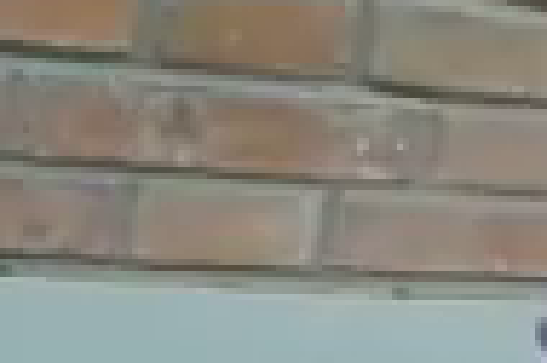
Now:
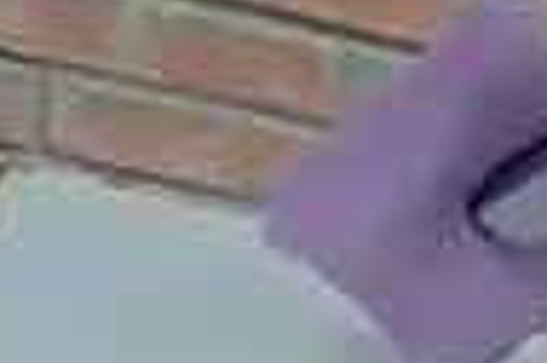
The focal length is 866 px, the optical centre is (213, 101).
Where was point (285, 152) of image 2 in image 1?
out of view
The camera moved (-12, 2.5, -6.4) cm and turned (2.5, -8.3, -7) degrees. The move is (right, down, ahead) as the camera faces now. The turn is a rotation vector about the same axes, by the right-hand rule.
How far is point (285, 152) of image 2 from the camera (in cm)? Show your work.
Same point in image 1: out of view, so can't triangulate
Estimated depth ~ 54.2 cm
